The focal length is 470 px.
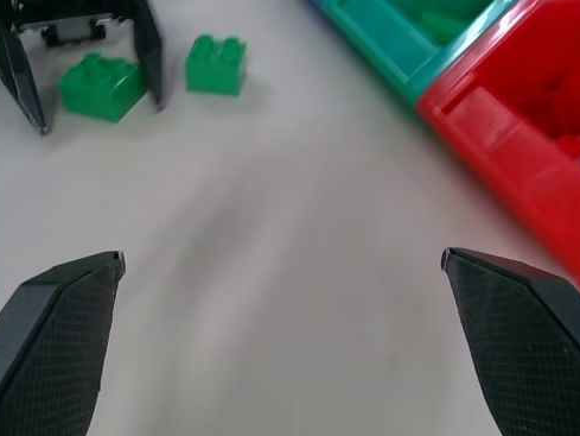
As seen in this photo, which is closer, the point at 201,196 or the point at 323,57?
the point at 201,196

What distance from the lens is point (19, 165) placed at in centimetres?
22.0

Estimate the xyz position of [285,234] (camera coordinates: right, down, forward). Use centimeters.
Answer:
(-0.2, 0.7, 20.3)

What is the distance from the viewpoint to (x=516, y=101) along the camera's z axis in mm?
236

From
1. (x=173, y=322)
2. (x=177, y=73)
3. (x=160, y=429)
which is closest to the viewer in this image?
(x=160, y=429)

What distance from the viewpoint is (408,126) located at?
0.263m

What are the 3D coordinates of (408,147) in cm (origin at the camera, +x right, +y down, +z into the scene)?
(6.2, -3.7, 24.9)

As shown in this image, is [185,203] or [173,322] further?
[185,203]

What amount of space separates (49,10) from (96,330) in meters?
0.240

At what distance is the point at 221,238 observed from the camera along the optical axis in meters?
0.199

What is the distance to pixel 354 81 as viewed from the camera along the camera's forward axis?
29.3 centimetres

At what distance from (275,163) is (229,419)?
0.423 ft

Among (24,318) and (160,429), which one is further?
(160,429)

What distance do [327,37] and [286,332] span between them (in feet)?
0.766

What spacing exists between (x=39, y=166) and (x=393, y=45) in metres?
0.194

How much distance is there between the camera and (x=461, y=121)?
0.221 meters

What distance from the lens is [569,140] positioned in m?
0.208

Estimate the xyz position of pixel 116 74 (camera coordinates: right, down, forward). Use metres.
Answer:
(-0.092, -0.077, 0.246)

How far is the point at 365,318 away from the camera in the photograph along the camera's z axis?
17.6 cm

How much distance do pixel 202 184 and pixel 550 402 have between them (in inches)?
6.96

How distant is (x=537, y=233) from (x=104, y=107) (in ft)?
0.700

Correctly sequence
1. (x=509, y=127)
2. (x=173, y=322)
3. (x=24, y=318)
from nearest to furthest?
1. (x=24, y=318)
2. (x=173, y=322)
3. (x=509, y=127)

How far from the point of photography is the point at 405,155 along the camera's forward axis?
245 mm
